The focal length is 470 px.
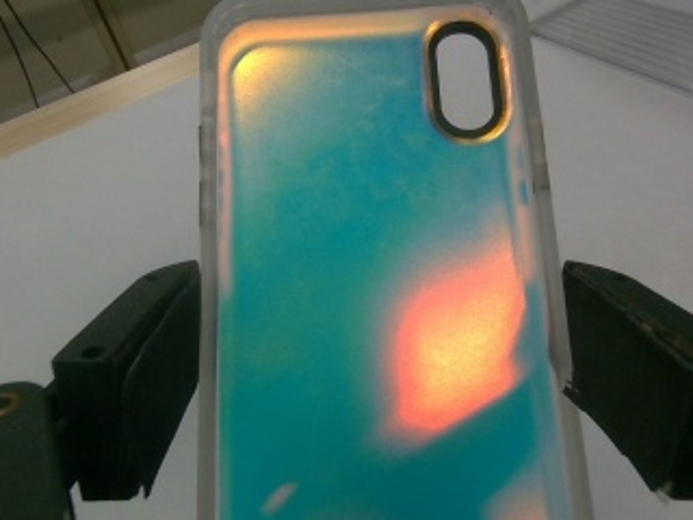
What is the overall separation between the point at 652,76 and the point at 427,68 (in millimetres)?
286

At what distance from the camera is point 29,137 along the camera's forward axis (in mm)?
371

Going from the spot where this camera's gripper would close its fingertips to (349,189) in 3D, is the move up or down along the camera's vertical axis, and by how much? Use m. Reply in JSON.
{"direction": "up", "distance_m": 0.021}

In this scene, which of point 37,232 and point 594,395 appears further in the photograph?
point 37,232

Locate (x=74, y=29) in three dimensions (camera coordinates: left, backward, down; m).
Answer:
(0.718, -1.214, -0.609)

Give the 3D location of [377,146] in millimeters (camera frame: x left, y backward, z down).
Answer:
(-6, -91, -22)

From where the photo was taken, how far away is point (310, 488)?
0.266ft

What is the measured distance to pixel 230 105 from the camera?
9.2 centimetres

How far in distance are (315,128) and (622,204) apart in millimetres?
207

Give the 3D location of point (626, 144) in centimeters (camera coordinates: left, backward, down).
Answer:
(-15.8, -26.7, -6.5)

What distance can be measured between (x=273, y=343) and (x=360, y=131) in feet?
0.143

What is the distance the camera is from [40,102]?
1.245m

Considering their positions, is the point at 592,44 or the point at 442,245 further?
the point at 592,44

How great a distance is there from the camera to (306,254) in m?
0.087

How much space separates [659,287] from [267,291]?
0.193 metres

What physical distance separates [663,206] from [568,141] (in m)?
0.064

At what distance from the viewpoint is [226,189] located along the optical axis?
0.292 feet

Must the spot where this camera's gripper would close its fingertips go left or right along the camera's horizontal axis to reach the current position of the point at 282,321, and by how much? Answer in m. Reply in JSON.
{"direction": "left", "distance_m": 0.018}

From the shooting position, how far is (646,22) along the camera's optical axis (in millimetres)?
348

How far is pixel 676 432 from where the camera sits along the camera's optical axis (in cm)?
6.3

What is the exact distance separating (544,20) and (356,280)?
36.1cm

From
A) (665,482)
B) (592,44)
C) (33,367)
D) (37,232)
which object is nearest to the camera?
(665,482)

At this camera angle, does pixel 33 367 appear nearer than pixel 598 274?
No

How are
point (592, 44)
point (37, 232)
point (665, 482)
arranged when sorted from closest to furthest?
point (665, 482) → point (37, 232) → point (592, 44)

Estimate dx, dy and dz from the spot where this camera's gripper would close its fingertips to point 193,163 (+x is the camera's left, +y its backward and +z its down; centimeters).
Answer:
(10.3, -17.9, -6.8)

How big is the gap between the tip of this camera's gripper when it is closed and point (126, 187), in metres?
0.228

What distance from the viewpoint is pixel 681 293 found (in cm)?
20.3
